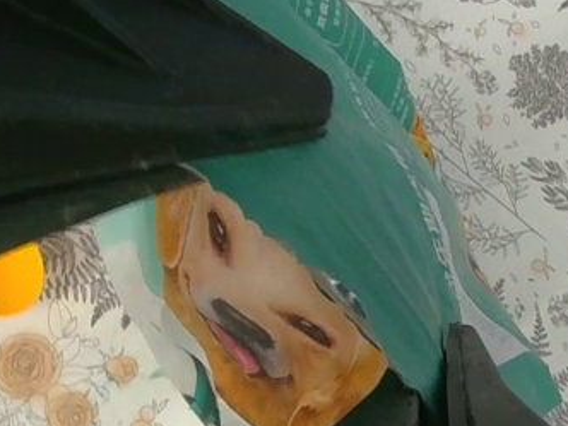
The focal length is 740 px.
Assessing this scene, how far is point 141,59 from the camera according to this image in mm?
118

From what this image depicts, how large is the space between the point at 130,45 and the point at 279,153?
0.03 m

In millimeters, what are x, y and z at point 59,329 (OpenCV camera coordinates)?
(-136, 73, 497)

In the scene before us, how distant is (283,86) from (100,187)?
36mm

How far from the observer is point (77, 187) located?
4.54 inches

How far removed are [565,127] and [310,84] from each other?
0.41 m

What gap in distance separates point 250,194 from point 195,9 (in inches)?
1.29

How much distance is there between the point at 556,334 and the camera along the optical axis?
470 mm

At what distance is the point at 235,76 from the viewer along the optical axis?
0.13 metres

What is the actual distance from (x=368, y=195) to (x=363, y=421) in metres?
0.06

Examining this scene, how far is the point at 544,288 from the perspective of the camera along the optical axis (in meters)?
0.48

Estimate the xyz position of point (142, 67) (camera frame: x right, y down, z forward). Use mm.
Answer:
(-20, -21, 118)

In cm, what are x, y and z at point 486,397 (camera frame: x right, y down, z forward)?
(2.8, 2.5, 9.7)

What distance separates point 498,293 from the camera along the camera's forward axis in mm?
478

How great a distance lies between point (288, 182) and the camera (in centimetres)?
13.6

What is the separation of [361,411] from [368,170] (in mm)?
59

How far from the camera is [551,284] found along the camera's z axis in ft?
1.56

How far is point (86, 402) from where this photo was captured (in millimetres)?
487
